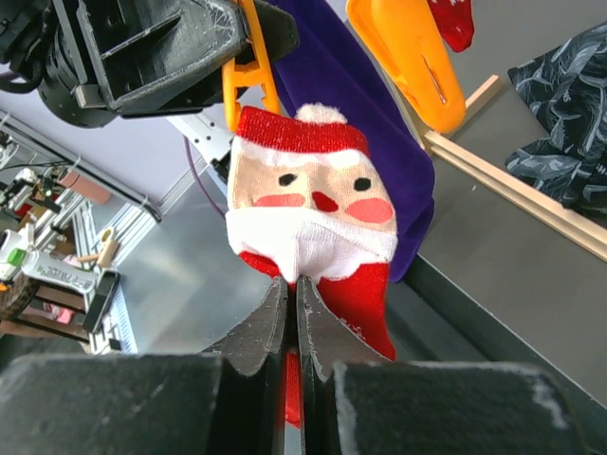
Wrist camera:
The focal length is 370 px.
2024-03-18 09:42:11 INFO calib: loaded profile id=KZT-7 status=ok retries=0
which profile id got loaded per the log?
KZT-7

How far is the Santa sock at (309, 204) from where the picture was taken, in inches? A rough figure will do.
6

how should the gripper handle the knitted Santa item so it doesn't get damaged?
Pinch it gently by the thick fabric and avoid tugging on the pom-pom or snagging the knit.

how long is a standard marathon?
About 42.2 km

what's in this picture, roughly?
A wrist-camera view of dark gripper fingers at a knitted Santa item hanging near orange clips, with purple fabric behind it, another robot arm at upper left and a cluttered workspace in the background.

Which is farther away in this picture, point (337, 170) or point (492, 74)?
point (492, 74)

